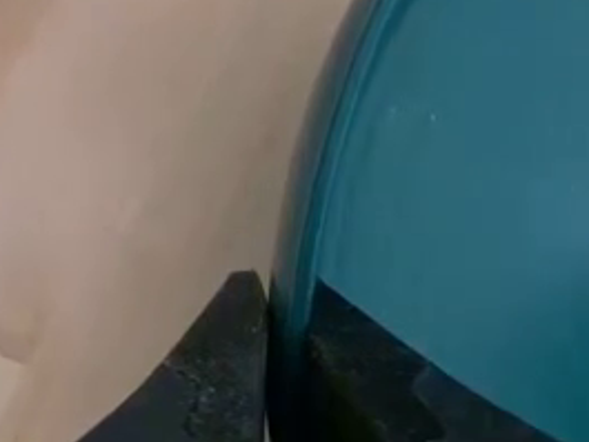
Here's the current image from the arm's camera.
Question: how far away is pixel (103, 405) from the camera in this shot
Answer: around 0.145 m

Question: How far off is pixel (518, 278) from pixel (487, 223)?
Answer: around 0.015 m

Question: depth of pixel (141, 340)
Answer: around 0.150 m

